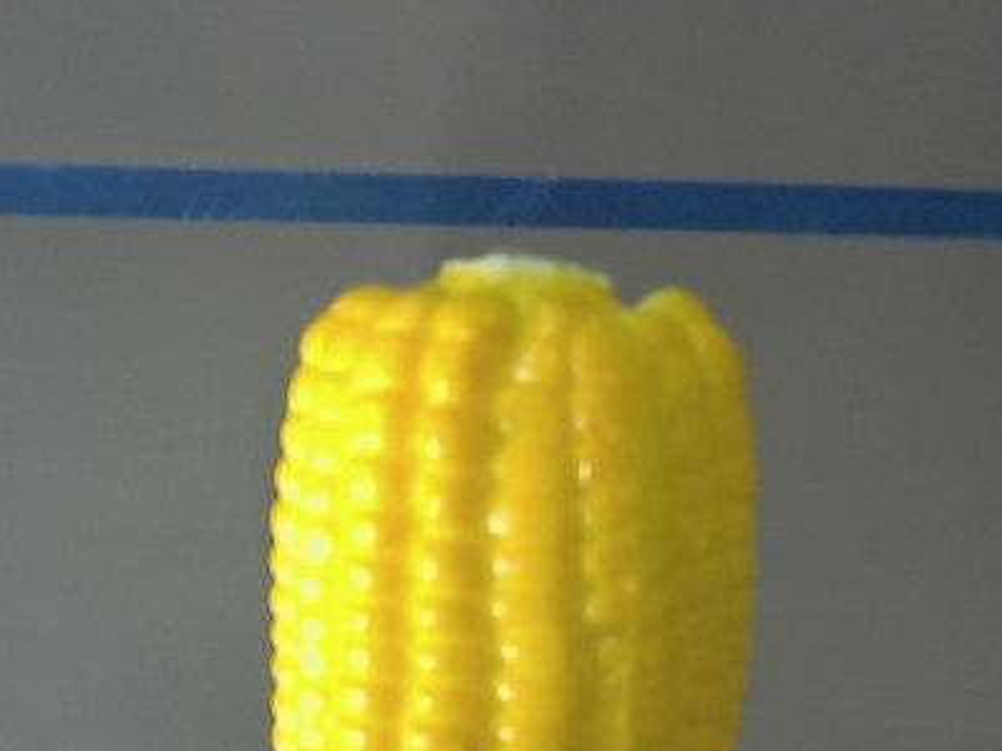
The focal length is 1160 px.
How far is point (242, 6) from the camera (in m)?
0.221
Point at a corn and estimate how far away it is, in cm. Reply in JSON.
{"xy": [512, 563], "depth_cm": 10.6}
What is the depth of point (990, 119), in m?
0.229
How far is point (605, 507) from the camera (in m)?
0.105
